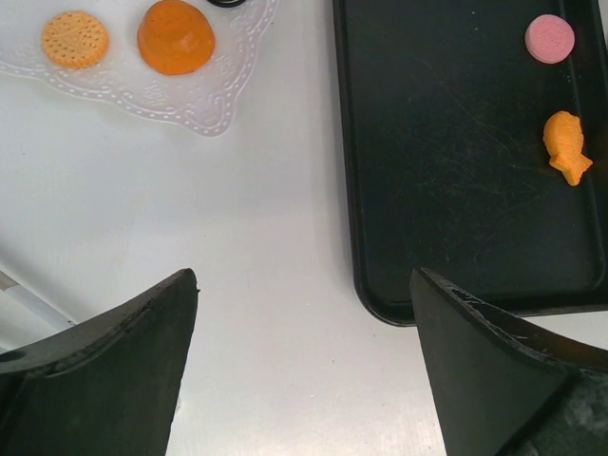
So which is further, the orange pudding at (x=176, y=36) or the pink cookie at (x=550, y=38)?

It's the pink cookie.

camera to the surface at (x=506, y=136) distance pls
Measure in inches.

The camera is 14.1 in from the surface at (x=506, y=136).

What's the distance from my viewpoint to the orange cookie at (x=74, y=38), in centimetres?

Estimated at 32.1 cm.

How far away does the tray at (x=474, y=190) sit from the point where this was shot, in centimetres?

Roughly 34.9 cm from the viewpoint.

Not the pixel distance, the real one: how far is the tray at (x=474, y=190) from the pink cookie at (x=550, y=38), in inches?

Just about 6.5 in.

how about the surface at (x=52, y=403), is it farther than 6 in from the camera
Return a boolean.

false

